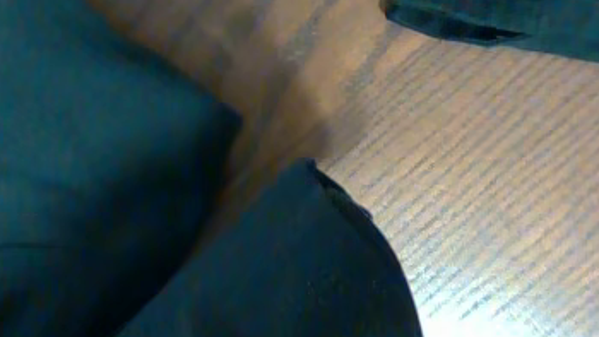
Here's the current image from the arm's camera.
**Question:** depth from camera for the surface at (461,28)
(in mm) Return JSON.
**Answer:** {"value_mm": 186}

**Question:** If you stretched a string from the surface at (141,267) straight to the surface at (163,14), how long would it be, in mm? Return JSON.
**Answer:** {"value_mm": 92}

**Question:** Distance between the surface at (461,28) and the surface at (504,142) please
(in mm) Return JSON.
**Answer:** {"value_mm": 42}

**Question:** Quick one: depth of the surface at (522,12), in mm? Return JSON.
**Answer:** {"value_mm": 179}

**Question:** Find the distance between the surface at (418,301) and the camera. (in mm) Return JSON.
**Answer:** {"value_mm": 202}

**Question:** Could you estimate how far the surface at (24,120) is from the camera, in mm? Return JSON.
**Answer:** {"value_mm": 196}

